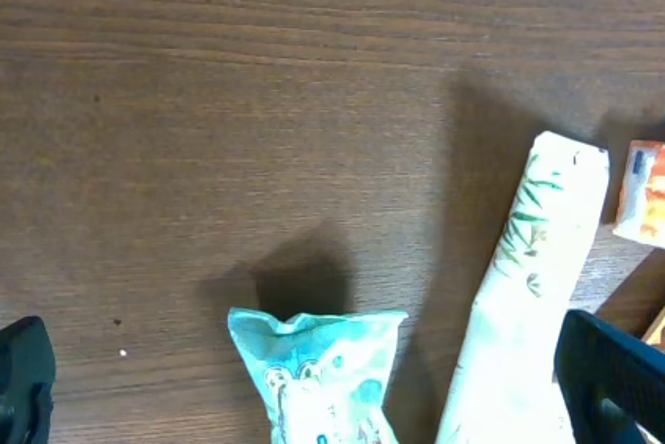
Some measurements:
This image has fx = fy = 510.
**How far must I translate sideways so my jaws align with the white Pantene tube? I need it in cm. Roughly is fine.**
right by 10

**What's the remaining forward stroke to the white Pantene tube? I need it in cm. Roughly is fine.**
11

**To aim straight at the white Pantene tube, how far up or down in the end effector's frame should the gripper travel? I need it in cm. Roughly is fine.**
down by 14

